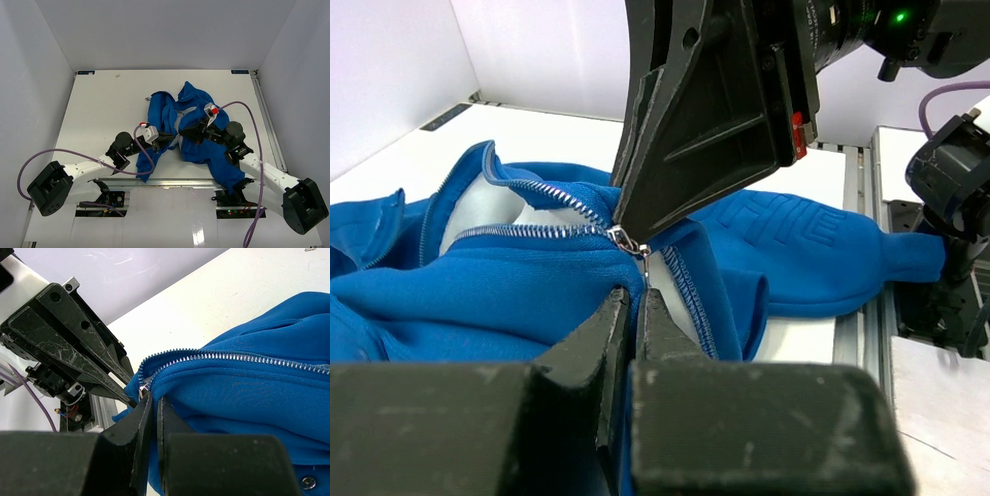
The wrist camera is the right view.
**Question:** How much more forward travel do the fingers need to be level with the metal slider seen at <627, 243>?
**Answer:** 1.5 cm.

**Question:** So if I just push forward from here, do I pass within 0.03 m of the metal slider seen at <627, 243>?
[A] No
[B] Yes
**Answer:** B

